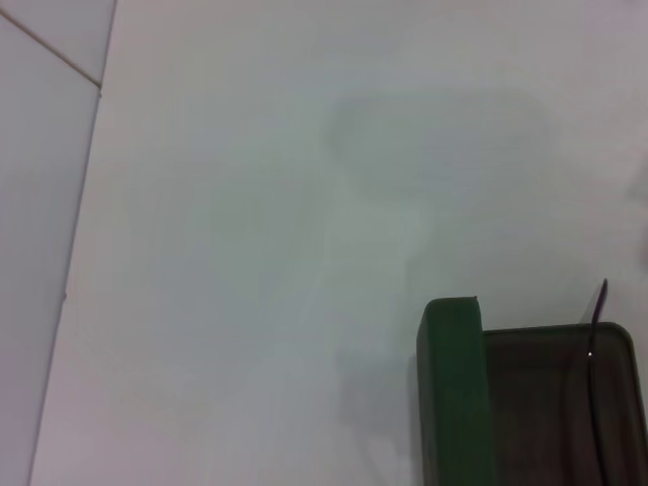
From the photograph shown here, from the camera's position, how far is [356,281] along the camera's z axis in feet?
1.021

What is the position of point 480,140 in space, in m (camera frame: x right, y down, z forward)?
(0.084, -0.055, 0.320)

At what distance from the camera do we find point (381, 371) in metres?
0.293

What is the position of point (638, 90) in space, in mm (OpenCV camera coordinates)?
(156, -76, 303)

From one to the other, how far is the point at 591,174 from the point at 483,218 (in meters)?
0.054

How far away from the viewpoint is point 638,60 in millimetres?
308

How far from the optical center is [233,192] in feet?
1.141

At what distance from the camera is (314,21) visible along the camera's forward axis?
0.364 meters

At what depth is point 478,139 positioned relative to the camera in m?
0.320

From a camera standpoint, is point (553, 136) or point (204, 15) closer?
point (553, 136)

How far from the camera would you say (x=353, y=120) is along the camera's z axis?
33.7 centimetres

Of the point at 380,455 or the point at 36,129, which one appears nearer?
the point at 380,455

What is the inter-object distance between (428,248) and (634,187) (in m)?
0.098

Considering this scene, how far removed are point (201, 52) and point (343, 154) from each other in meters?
0.126

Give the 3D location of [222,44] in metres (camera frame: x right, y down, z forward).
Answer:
(-0.059, -0.125, 0.385)

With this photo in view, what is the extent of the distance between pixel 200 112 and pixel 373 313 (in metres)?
0.166

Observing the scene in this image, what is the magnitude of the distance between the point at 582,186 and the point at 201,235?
0.199 metres

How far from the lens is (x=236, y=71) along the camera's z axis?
37.5cm

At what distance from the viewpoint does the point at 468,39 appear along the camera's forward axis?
33.0cm

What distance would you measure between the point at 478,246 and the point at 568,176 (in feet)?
0.178
